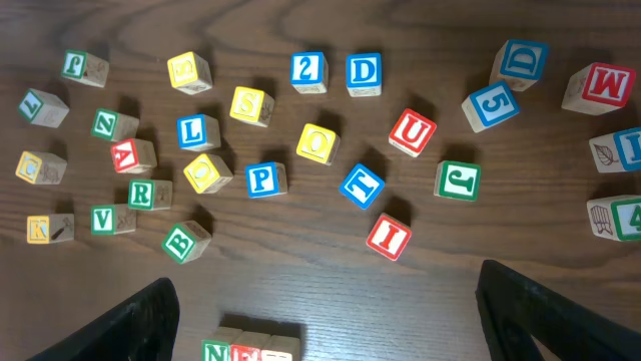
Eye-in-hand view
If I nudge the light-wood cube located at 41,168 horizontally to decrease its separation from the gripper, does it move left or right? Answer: right
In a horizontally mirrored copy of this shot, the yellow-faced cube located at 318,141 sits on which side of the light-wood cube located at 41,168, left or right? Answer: left
